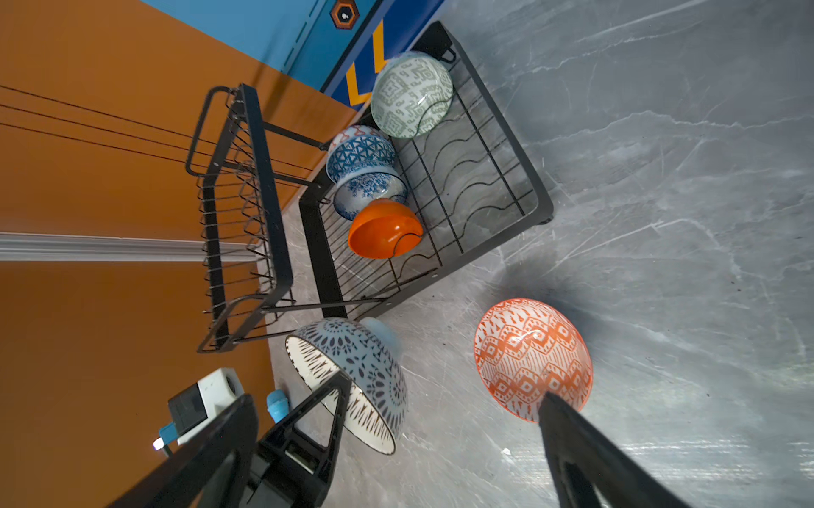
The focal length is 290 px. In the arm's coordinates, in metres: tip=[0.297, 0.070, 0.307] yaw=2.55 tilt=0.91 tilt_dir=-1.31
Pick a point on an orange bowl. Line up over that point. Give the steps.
Orange bowl: pixel (386, 233)
Going straight down, the gripper lands at: (583, 311)
Error right in the picture ≈ -0.247 m
Error up in the picture ≈ 0.095 m
Picture right, in the arm's axes = (cos(yaw), sin(yaw)) = (cos(2.55), sin(2.55)) = (-0.830, 0.558)
Picture up, in the arm's axes = (-sin(yaw), cos(yaw)) = (-0.558, -0.830)
Move = error right × picture right + error up × picture up = -0.247 × (-0.830, 0.558) + 0.095 × (-0.558, -0.830) = (0.152, -0.217) m
Target = tip + move = (0.297, 0.070) + (0.152, -0.217) = (0.449, -0.147) m
Length of the move = √(0.152² + (-0.217)²) = 0.265 m
Lined up before moving (within 0.02 m)? 0.265 ≥ 0.02, so no
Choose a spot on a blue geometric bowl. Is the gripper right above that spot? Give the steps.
Blue geometric bowl: pixel (366, 150)
Going straight down, the gripper lands at: (583, 311)
Error right in the picture ≈ -0.255 m
Error up in the picture ≈ 0.212 m
Picture right, in the arm's axes = (cos(yaw), sin(yaw)) = (cos(2.55), sin(2.55)) = (-0.830, 0.558)
Picture up, in the arm's axes = (-sin(yaw), cos(yaw)) = (-0.558, -0.830)
Move = error right × picture right + error up × picture up = -0.255 × (-0.830, 0.558) + 0.212 × (-0.558, -0.830) = (0.093, -0.318) m
Target = tip + move = (0.297, 0.070) + (0.093, -0.318) = (0.390, -0.248) m
Length of the move = √(0.093² + (-0.318)²) = 0.331 m
Lined up (within 0.02 m)? 0.331 ≥ 0.02, so no
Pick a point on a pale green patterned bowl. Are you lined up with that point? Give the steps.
Pale green patterned bowl: pixel (411, 101)
Going straight down, the gripper lands at: (583, 311)
Error right in the picture ≈ -0.201 m
Error up in the picture ≈ 0.283 m
Picture right, in the arm's axes = (cos(yaw), sin(yaw)) = (cos(2.55), sin(2.55)) = (-0.830, 0.558)
Picture up, in the arm's axes = (-sin(yaw), cos(yaw)) = (-0.558, -0.830)
Move = error right × picture right + error up × picture up = -0.201 × (-0.830, 0.558) + 0.283 × (-0.558, -0.830) = (0.009, -0.347) m
Target = tip + move = (0.297, 0.070) + (0.009, -0.347) = (0.306, -0.277) m
Length of the move = √(0.009² + (-0.347)²) = 0.347 m
Lined up (within 0.02 m)? 0.347 ≥ 0.02, so no
